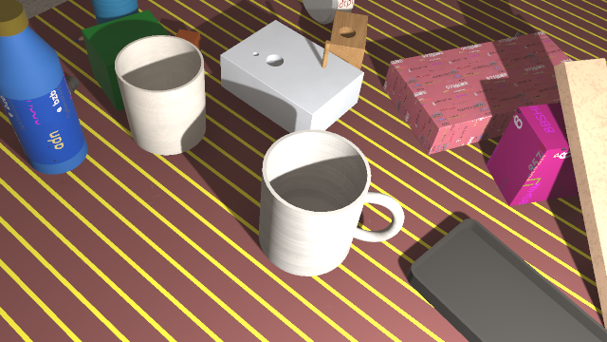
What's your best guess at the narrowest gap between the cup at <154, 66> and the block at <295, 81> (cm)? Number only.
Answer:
4.4
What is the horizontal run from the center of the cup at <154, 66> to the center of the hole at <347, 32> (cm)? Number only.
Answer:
22.7
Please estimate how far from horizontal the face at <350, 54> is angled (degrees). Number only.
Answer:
90
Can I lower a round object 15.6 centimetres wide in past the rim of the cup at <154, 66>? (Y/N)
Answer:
N.
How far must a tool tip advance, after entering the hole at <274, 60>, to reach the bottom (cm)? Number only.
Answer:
0.8
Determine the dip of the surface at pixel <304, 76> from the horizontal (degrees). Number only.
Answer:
0
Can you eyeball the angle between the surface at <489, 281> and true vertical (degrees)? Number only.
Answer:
90
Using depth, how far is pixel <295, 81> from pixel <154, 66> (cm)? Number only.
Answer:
14.6
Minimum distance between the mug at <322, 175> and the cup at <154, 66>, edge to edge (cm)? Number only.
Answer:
10.7
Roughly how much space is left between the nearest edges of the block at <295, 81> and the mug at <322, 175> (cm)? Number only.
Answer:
6.8
